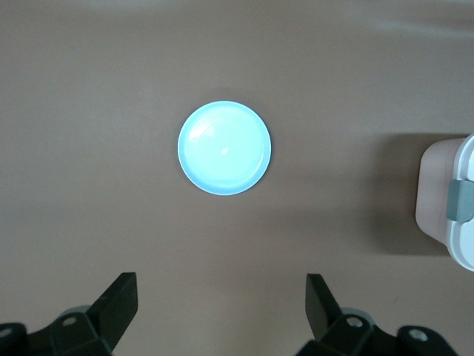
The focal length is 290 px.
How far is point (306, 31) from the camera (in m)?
0.560
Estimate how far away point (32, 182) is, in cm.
59.8
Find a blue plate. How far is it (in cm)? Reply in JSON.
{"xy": [224, 148], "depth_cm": 58.3}
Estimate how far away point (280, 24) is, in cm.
55.8
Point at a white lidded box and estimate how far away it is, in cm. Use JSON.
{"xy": [452, 200], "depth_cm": 45.0}
